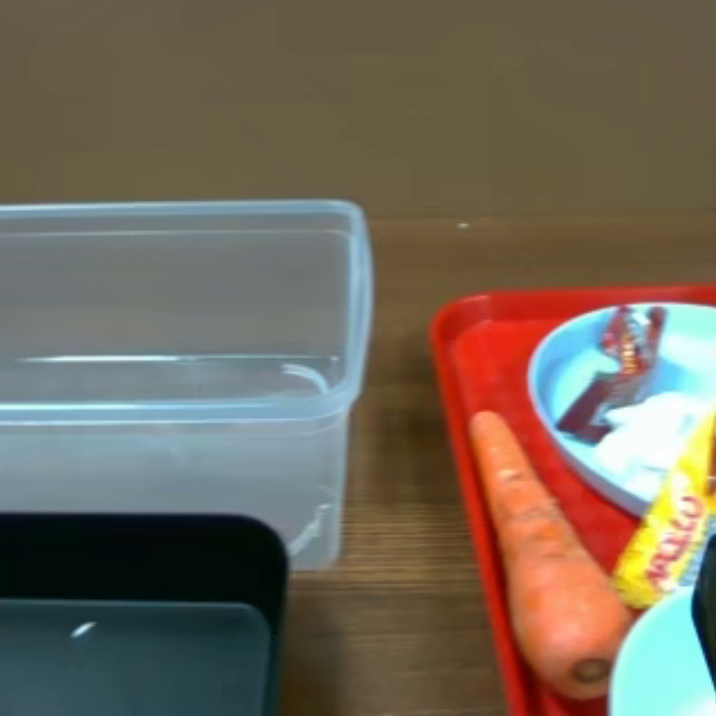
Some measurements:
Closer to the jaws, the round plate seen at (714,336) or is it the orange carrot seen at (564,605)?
the orange carrot
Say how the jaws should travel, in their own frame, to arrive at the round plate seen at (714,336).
8.5 inches to the right / 5.0 inches down / 12.2 inches forward
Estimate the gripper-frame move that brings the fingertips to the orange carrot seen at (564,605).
2.9 inches to the right / 4.7 inches down / 4.1 inches forward
